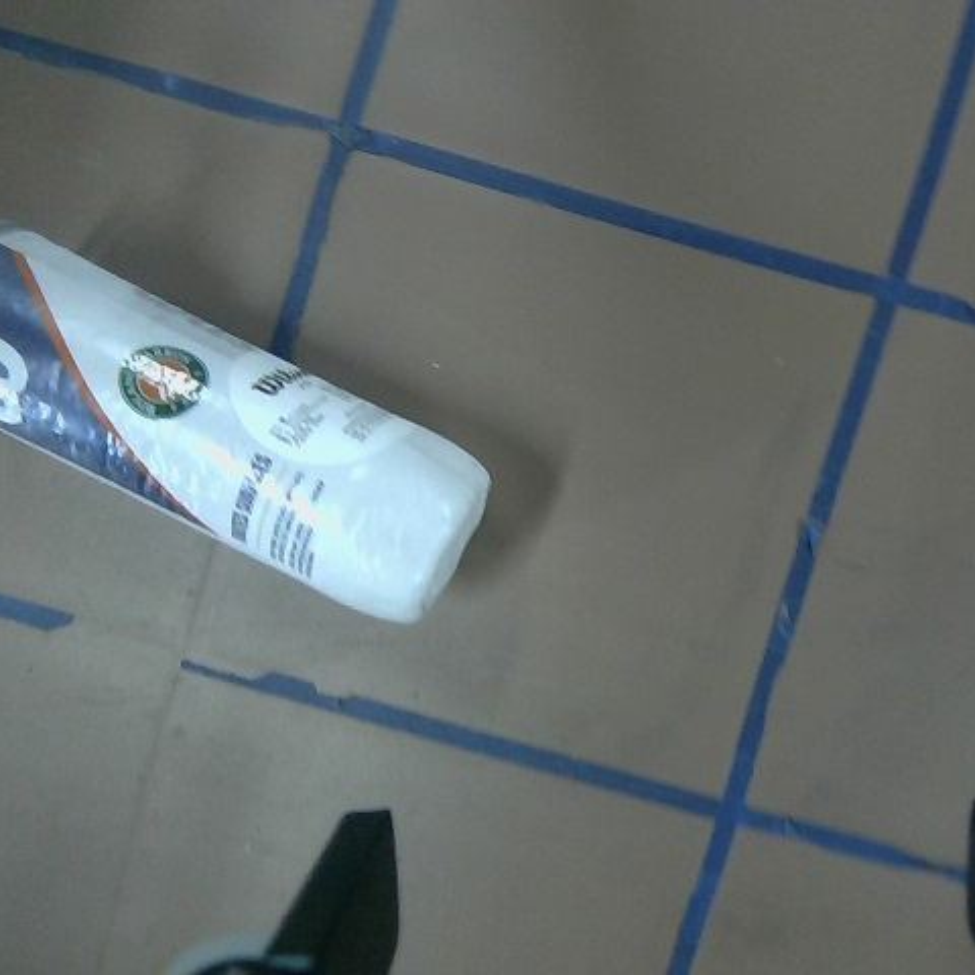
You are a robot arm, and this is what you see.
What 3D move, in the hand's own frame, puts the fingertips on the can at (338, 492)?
10.8 cm left, 3.6 cm up and 18.3 cm forward
